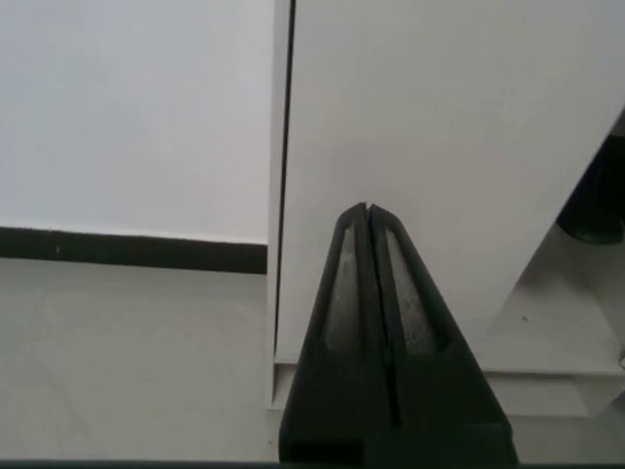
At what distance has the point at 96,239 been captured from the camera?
792mm

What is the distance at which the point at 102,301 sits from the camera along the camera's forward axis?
774mm

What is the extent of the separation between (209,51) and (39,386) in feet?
1.791

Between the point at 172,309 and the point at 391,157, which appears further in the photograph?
the point at 172,309

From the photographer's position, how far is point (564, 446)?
662 mm

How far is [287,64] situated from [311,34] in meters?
0.024

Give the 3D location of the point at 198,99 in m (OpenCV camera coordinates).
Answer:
(-0.159, -0.189, 0.619)

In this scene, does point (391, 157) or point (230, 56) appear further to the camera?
point (230, 56)

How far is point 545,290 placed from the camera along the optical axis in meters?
0.681

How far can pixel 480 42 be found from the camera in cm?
27.8

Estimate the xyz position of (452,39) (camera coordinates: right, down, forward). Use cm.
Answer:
(9.0, -12.5, 27.6)

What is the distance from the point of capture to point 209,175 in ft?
2.310

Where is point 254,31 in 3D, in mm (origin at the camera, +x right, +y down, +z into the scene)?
(-73, -256, 556)

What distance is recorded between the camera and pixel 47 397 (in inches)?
25.77

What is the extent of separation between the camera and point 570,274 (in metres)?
0.711

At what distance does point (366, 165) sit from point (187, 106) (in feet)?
1.255

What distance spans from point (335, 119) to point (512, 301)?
489 mm

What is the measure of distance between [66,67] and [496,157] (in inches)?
22.14

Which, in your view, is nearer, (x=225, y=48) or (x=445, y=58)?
(x=445, y=58)

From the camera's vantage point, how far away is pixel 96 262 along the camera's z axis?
825 millimetres

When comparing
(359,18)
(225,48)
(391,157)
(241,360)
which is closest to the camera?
(359,18)

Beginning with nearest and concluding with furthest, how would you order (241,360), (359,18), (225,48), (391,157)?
(359,18) → (391,157) → (225,48) → (241,360)

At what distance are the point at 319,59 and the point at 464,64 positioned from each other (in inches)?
3.80
